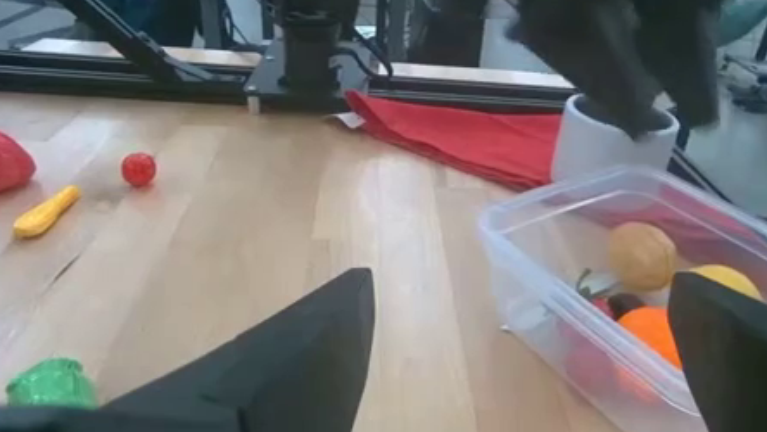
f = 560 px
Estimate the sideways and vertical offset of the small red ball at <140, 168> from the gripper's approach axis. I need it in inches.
10.3 inches left, 2.5 inches down
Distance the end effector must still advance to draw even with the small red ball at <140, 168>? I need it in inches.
12.5 inches
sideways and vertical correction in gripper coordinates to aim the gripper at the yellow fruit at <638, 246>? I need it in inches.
4.1 inches right, 3.8 inches down
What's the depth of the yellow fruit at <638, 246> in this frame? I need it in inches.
14.6 inches
